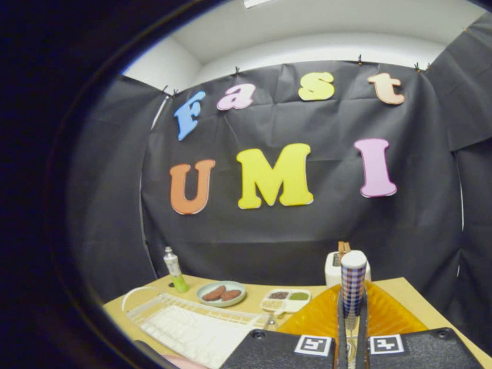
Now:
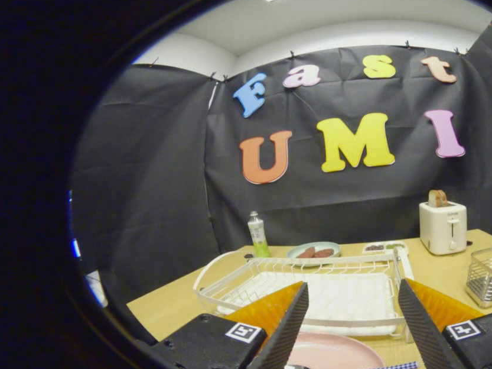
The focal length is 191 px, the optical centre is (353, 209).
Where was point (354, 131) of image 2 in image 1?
[272, 165]
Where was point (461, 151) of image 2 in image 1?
[391, 189]
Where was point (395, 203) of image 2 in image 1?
[311, 247]
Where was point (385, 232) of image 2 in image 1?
[302, 275]
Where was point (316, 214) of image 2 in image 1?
[232, 251]
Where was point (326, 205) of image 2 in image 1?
[240, 243]
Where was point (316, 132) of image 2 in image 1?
[236, 163]
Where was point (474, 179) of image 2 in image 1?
[407, 219]
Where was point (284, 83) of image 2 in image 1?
[218, 104]
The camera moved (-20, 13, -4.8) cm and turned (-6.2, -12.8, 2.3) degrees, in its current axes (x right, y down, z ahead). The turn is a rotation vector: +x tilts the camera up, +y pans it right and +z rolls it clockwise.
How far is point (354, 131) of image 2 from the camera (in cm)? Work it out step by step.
In image 1: (272, 165)
Lens distortion: too large to triangulate
Estimated depth ≈ 86.7 cm
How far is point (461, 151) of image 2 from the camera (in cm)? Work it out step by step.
In image 1: (391, 189)
Lens distortion: too large to triangulate
Estimated depth ≈ 82.8 cm
